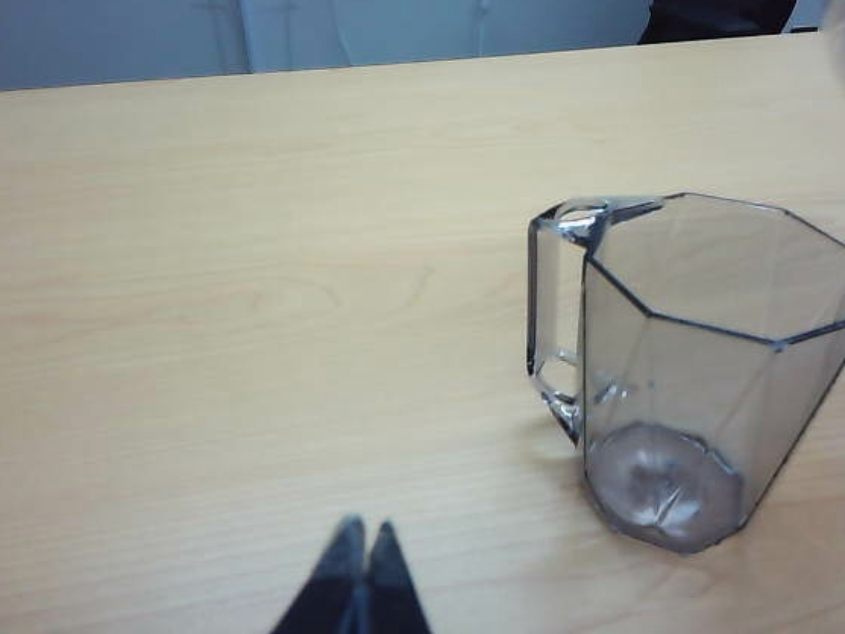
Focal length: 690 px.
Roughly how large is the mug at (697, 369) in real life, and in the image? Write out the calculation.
Physical span ≈ 12.2 cm
Endpoints: (695, 551), (700, 195)
Span in pixels = √((700 - 695)² + (551 - 195)²) = 356 px
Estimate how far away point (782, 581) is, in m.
0.231
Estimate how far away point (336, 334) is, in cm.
34.2
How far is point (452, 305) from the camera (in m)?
0.360
